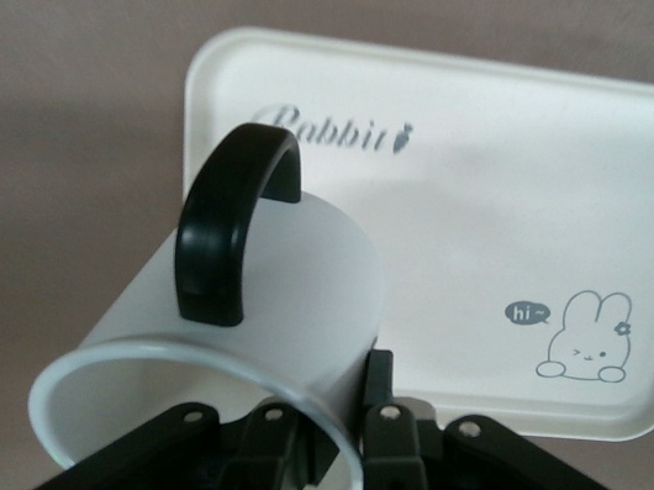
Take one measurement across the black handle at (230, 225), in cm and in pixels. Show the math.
True span ≈ 5.7 cm
Opposite edges: (186, 317), (276, 129)
Span in the image = √((276 − 186)² + (317 − 129)²) = 208 px
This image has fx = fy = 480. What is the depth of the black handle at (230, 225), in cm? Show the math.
Distance = focal length × true span ÷ span in the image = 480 × 5.7 ÷ 208 = 13.2 cm
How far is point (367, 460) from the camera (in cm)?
9.3
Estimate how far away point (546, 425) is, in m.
0.313
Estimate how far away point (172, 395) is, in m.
0.172
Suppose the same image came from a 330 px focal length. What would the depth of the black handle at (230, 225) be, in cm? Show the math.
Distance = focal length × true span ÷ span in the image = 330 × 5.7 ÷ 208 = 9.0 cm
